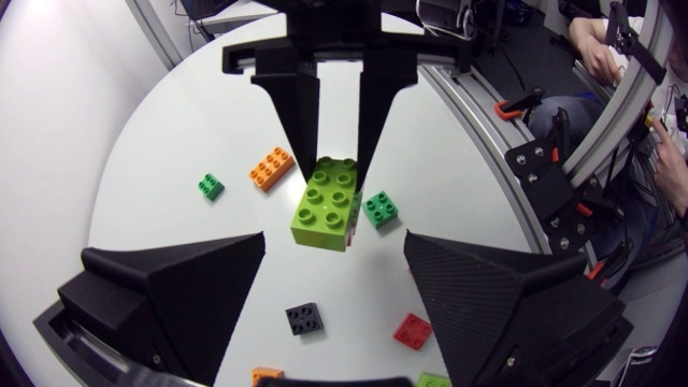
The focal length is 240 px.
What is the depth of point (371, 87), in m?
0.12
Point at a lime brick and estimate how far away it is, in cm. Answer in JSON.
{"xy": [327, 204], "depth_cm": 14.3}
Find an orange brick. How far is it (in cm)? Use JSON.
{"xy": [272, 168], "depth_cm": 33.2}
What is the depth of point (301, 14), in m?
0.11
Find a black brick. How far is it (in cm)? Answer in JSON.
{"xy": [303, 316], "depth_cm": 22.7}
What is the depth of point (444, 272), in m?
0.07
